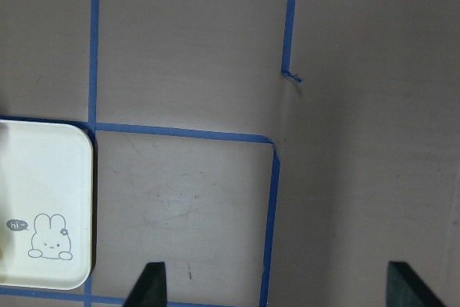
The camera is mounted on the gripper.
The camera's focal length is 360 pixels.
How far is the cream tray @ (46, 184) from where the fingertips are? Roughly is fine.
around 42 cm

